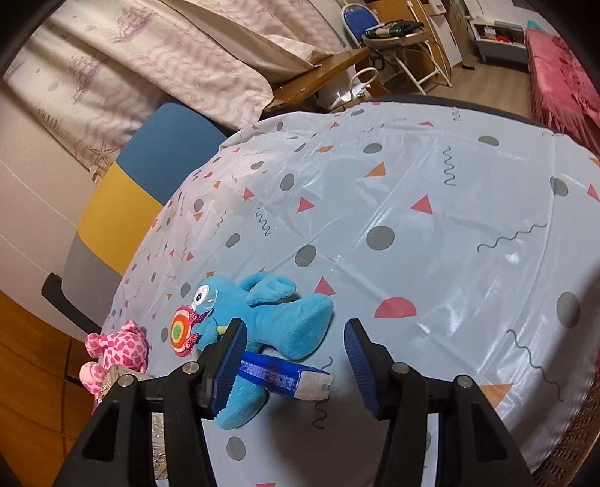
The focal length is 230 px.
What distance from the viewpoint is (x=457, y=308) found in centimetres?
15.0

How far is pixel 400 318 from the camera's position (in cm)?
17.8

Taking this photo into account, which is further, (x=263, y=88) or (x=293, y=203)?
(x=263, y=88)

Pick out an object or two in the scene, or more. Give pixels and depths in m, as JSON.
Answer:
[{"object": "blue packet", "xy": [280, 375], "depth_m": 0.158}]

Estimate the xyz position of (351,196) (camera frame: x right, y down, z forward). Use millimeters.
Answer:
(73, -85, 284)

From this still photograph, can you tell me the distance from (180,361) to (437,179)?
44.7 centimetres

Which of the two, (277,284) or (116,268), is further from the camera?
(116,268)

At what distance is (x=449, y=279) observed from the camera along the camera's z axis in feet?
0.543

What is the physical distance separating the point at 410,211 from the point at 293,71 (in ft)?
3.149

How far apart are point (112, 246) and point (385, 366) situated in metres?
1.068

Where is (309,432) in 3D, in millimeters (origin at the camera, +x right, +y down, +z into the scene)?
(14, 154, 166)

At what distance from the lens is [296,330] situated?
0.607 ft

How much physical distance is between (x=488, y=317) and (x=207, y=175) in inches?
24.23

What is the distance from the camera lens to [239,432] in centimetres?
20.2

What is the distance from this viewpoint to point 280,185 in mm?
360

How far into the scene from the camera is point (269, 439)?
7.11 inches

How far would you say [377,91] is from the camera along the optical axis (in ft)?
2.540

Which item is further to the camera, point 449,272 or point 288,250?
point 288,250
